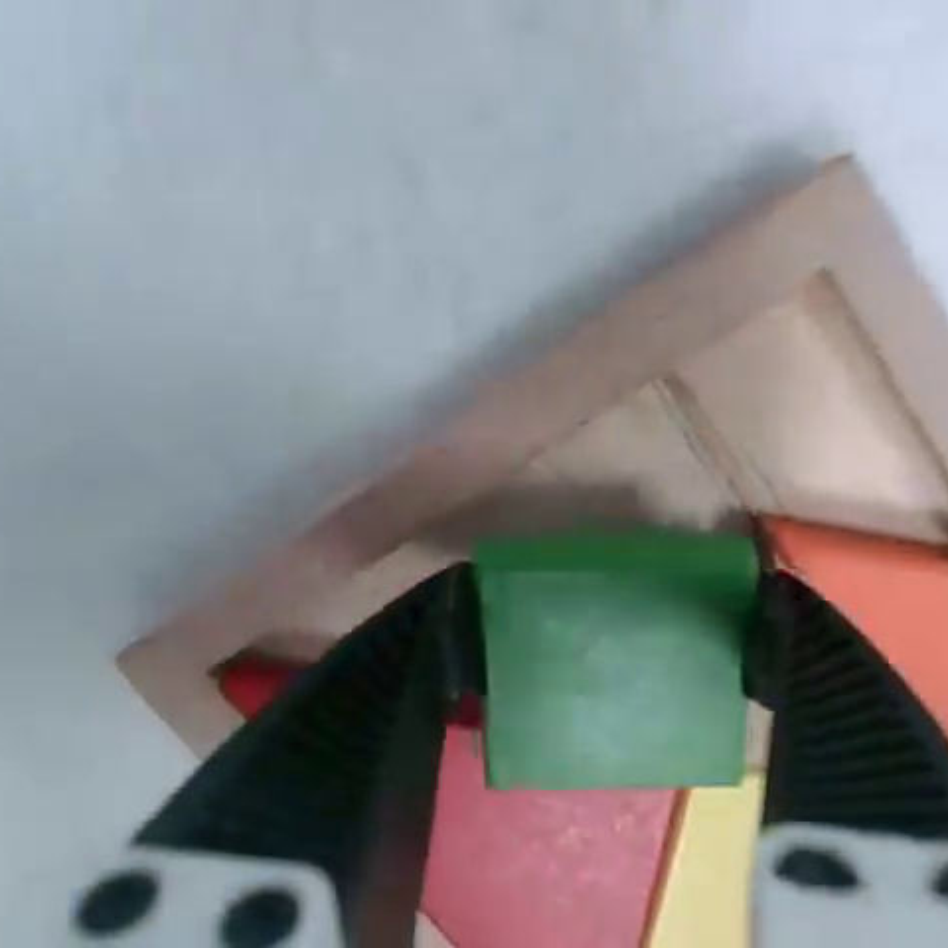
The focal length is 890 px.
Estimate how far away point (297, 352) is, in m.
0.121
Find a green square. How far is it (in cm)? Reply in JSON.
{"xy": [611, 682], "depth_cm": 11.8}
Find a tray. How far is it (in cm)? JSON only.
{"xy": [502, 431], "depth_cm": 11.7}
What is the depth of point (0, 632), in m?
0.131
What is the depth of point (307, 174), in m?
0.115
